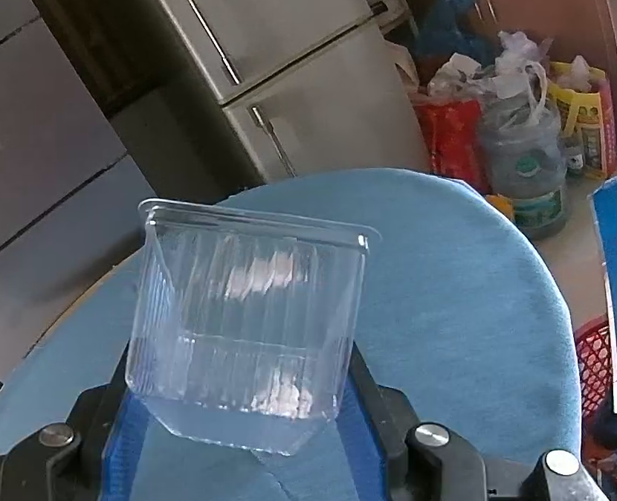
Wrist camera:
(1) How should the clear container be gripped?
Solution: Grip it gently by its sides, since thin plastic can bend or crack if squeezed hard.
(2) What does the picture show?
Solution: A gripper holds a clear plastic container over a round table covered in blue cloth, with a fridge, bags and a large plastic bottle in the background.
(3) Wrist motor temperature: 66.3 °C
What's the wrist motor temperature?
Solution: 66.3 °C
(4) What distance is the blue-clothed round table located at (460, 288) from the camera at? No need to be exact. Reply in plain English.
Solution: Looks like 0.46 m.
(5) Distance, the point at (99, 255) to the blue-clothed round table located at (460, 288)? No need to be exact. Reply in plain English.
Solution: It's about 0.74 m.
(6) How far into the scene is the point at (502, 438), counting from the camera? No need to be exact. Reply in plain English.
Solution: Estimated at 0.31 m.
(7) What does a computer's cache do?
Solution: It keeps frequently used data close at hand so it can be accessed faster.
